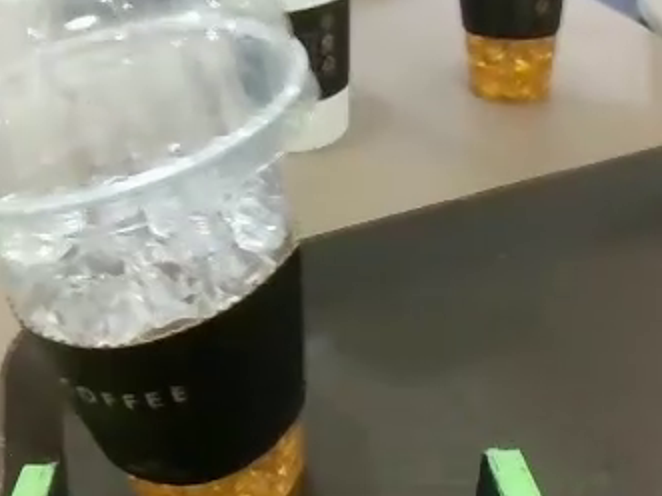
- more remote of the iced coffee cup near 139,235 and the point at 385,335: point at 385,335
- the point at 529,73 minus the point at 533,181 depth (cm): 11.5
- the iced coffee cup near 139,235 / the point at 529,73 distance (cm): 36.6
- the point at 21,175 camera depth (cm): 13.2
- camera range to the point at 471,295 (cm): 31.5
- the point at 349,451 distance to camera (cm): 25.6
- measured depth of the point at 489,103 (cm): 45.8
- direct distance the point at 533,181–the point at 349,451 (cm): 15.6
